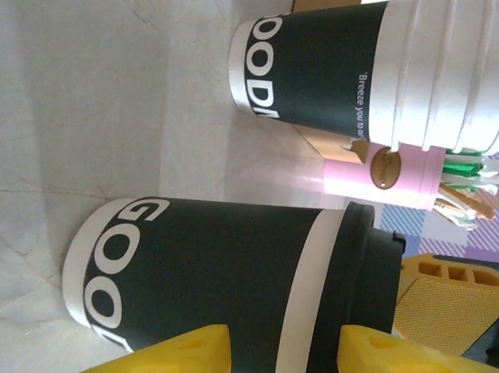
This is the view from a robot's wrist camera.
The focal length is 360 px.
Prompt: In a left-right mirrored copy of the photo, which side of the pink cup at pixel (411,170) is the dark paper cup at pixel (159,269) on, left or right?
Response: right

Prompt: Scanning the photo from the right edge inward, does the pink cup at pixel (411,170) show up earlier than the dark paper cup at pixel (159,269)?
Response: yes

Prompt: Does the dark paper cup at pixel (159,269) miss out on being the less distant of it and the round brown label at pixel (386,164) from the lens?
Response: no

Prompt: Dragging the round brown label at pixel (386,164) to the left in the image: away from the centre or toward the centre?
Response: toward the centre

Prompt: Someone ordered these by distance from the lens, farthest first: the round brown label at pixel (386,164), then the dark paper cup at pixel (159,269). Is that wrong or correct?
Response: correct

